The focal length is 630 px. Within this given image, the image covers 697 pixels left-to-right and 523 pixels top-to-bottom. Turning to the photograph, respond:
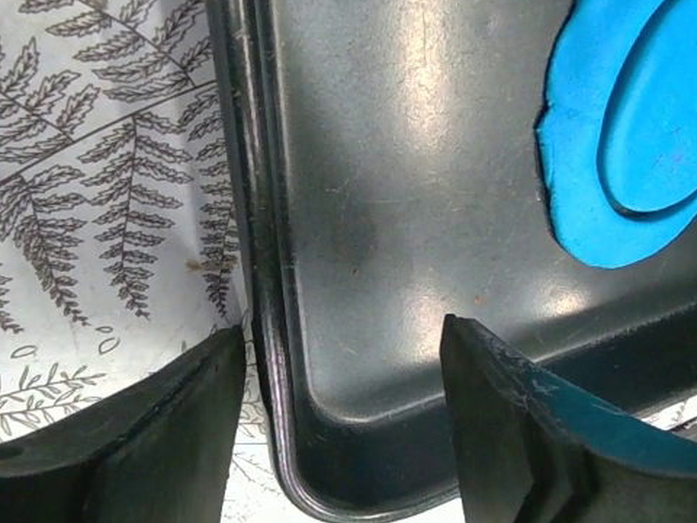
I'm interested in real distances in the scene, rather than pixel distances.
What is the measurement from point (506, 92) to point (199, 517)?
0.115 m

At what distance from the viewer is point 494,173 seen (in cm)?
16.2

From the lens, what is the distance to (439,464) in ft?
0.595

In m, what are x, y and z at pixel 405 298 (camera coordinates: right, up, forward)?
(0.016, -0.010, 0.170)

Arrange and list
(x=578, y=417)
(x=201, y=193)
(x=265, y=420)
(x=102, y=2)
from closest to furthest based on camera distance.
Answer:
(x=578, y=417), (x=102, y=2), (x=201, y=193), (x=265, y=420)

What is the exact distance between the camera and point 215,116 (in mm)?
124

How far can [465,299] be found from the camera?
181mm

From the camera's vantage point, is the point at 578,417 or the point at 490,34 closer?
the point at 578,417

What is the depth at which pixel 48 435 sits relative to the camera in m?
0.079

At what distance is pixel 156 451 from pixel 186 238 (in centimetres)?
5.9

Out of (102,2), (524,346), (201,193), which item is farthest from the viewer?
(524,346)

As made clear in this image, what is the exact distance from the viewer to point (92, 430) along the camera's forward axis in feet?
0.260

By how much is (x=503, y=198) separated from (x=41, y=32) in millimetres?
115

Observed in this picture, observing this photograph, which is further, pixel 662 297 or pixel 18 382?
pixel 662 297

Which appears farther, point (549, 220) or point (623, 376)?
point (623, 376)

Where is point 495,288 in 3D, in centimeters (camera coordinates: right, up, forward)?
(4.3, -0.8, 18.4)

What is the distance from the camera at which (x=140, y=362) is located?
14.4 cm

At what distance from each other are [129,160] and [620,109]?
4.84 inches

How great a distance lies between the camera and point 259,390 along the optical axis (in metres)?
0.164

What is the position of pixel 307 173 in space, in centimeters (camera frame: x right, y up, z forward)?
(-0.9, 2.0, 14.0)

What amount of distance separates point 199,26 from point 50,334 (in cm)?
7.1

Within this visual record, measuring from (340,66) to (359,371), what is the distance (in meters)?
0.084

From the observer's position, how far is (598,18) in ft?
0.486
